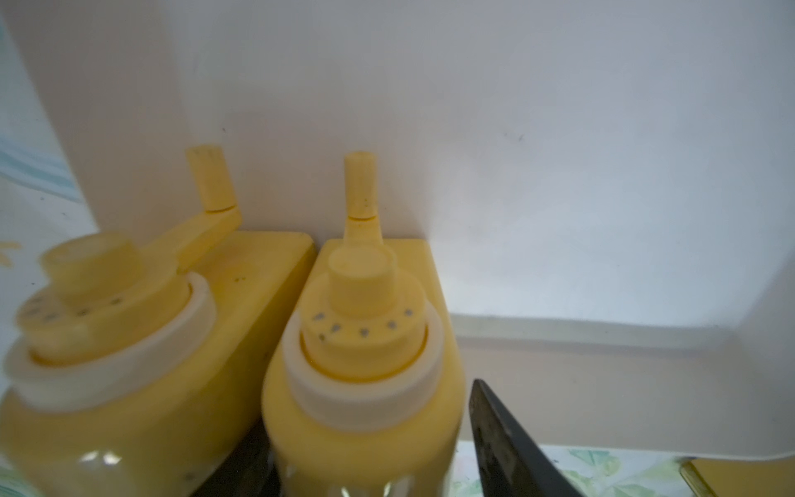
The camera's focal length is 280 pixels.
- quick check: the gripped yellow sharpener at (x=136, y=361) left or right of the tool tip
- Left.
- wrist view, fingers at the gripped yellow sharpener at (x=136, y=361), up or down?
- Up.
